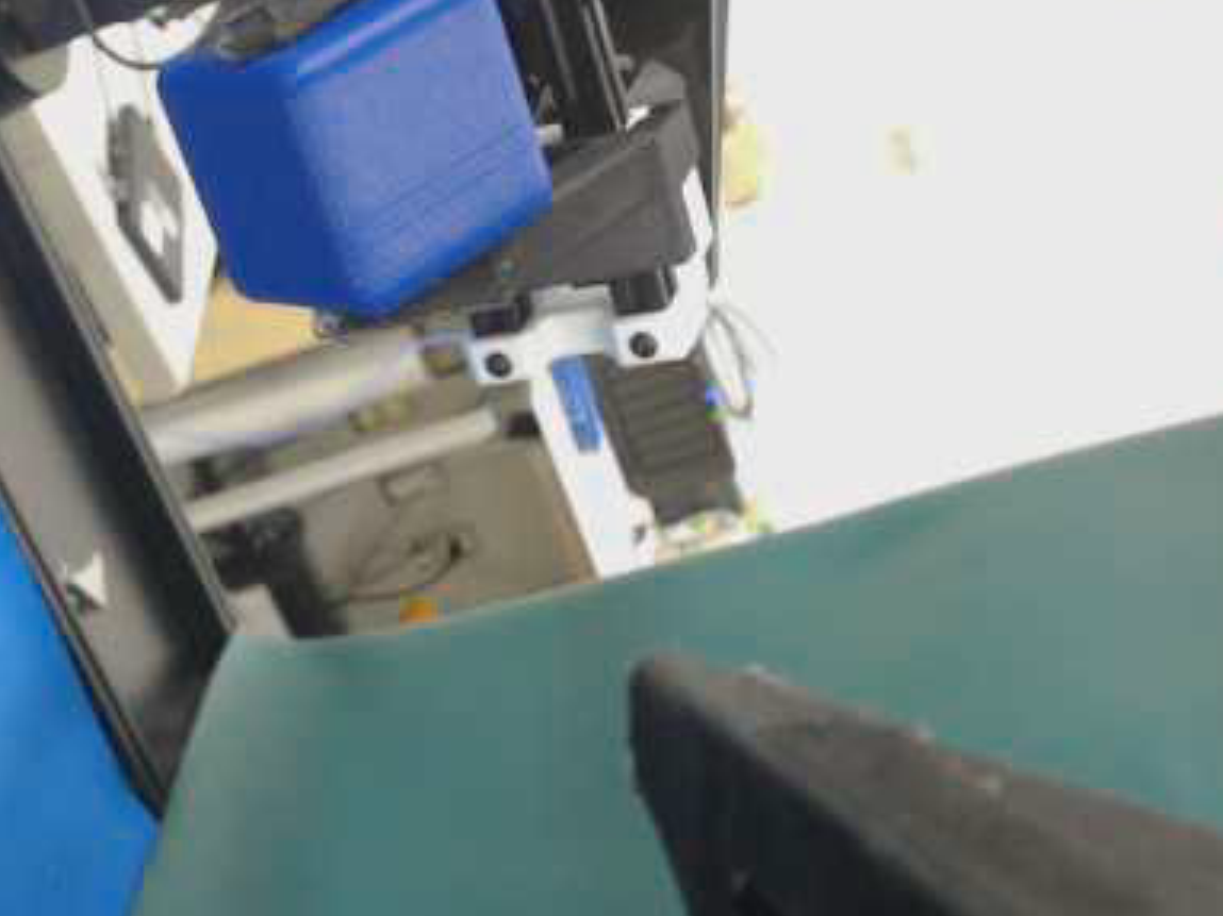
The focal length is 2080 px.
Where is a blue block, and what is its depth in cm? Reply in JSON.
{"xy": [365, 154], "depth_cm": 28.9}
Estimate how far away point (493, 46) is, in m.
0.301
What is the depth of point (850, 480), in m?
2.796
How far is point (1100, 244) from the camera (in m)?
2.685
